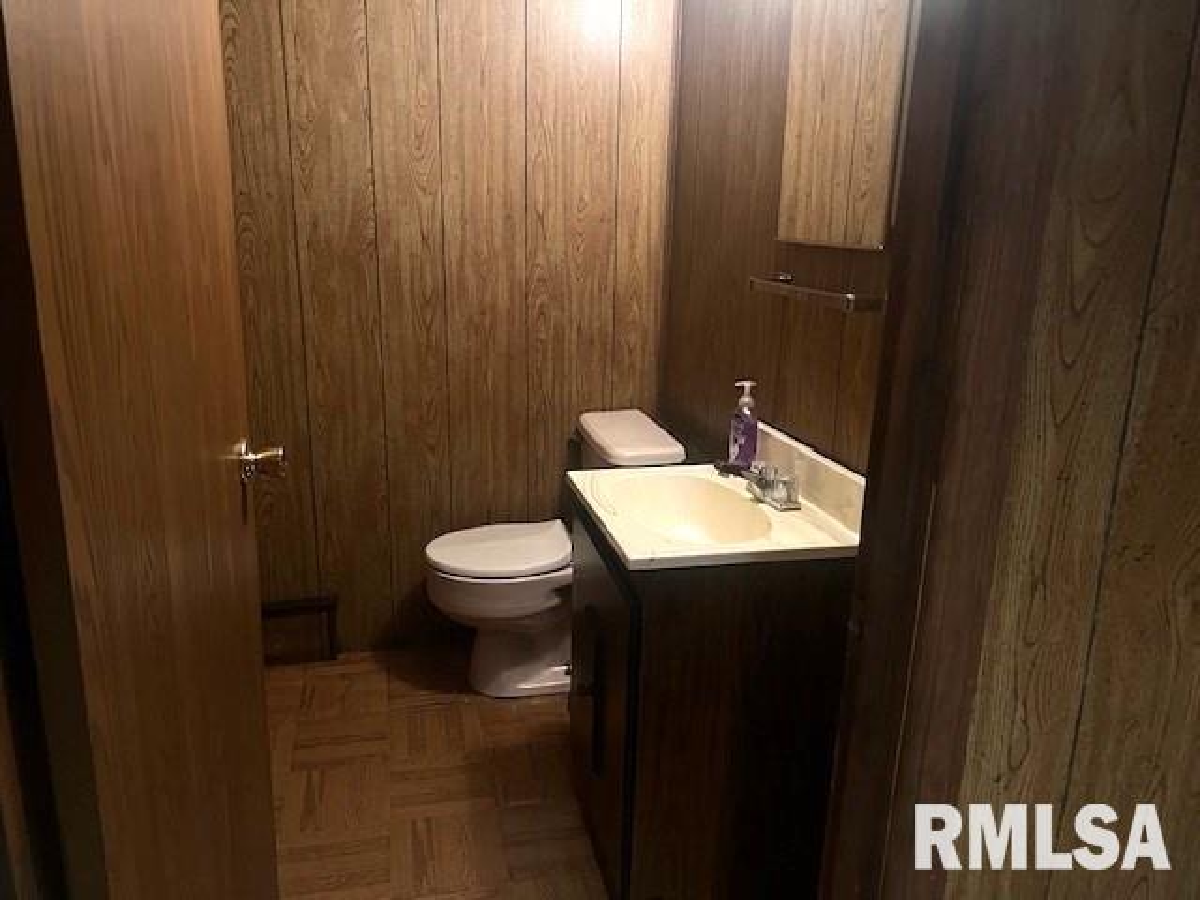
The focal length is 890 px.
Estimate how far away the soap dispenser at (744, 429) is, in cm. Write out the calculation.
Endpoints: (744, 378), (742, 470)
True size ≈ 21.0 cm
Size in pixels = sqrt((744 - 742)^2 + (470 - 378)^2) = 92 px
Depth = focal length * true size / size in pixels = 890 * 21.0 / 92 = 203.2 cm
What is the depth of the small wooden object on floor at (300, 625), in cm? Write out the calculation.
Endpoints: (263, 630), (337, 630)
True size ≈ 23.5 cm
Size in pixels = 337 - 263 = 74 px
Depth = focal length * true size / size in pixels = 890 * 23.5 / 74 = 282.6 cm
